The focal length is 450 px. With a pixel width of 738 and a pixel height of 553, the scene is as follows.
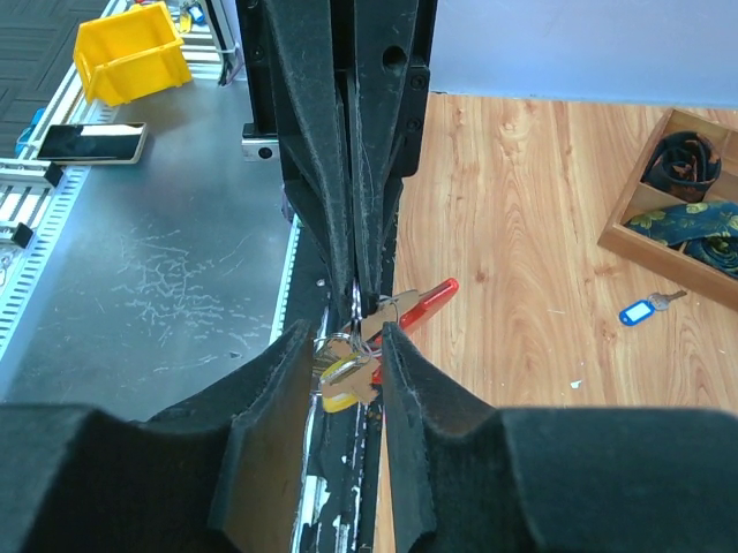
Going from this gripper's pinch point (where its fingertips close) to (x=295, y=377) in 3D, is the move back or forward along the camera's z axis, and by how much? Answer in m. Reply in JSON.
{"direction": "back", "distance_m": 0.041}

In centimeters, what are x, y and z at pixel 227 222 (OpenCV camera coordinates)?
(-19.9, -7.3, 64.7)

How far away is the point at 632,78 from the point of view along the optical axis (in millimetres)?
759

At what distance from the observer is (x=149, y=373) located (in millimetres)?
548

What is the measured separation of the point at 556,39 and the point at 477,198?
305 mm

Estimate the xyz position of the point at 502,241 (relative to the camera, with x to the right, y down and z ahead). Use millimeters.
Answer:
(191, -45, 626)

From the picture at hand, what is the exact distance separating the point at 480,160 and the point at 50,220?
2.144 feet

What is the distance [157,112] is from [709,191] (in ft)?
2.81

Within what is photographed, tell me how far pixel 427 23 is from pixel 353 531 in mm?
477

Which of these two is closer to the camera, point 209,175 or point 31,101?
point 209,175

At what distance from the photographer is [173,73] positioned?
0.76 meters

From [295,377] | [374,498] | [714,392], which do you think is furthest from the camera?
[714,392]

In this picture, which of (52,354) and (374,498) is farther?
(52,354)

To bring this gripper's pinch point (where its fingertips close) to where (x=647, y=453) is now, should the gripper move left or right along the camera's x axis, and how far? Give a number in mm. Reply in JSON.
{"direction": "right", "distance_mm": 26}

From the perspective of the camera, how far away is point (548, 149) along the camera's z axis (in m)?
0.70

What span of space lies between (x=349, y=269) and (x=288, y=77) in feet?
0.21

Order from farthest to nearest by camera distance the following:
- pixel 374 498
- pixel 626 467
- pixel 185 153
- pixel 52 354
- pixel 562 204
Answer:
pixel 185 153, pixel 562 204, pixel 52 354, pixel 374 498, pixel 626 467

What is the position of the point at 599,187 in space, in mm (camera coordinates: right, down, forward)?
(348, -129, 664)

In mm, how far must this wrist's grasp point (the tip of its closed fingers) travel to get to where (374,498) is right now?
404

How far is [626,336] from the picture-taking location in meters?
0.56

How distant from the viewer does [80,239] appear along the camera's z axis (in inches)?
25.30

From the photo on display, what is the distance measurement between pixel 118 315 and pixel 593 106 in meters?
0.80

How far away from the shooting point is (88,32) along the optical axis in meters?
0.73

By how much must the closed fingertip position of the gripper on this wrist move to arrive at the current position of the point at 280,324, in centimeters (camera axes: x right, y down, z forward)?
(-10.2, 4.5, 42.5)

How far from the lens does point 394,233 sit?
0.64 meters

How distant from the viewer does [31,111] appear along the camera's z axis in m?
1.96

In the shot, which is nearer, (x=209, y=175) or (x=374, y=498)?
(x=374, y=498)
